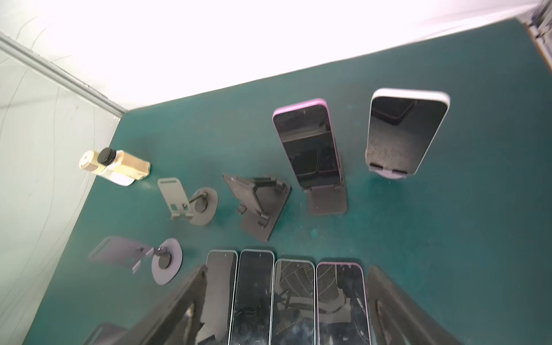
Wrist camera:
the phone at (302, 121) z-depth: 24.5cm
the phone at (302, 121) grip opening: 7.0cm
